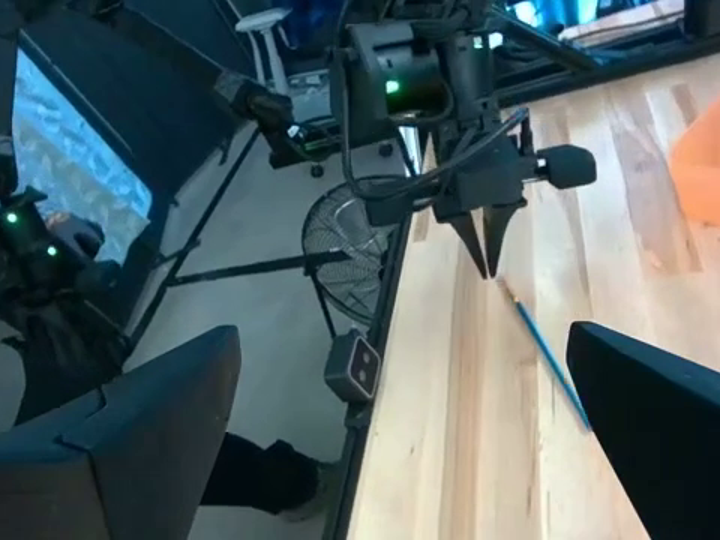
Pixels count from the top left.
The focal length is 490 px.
Work out how far pixel (45, 42) is from the camera's viewpoint.
approx. 2.26 m
Quick one: pixel (161, 270) or pixel (605, 141), which is farther out from the camera?
pixel (161, 270)
Which is farther out, pixel (183, 191) or pixel (228, 249)?
pixel (183, 191)
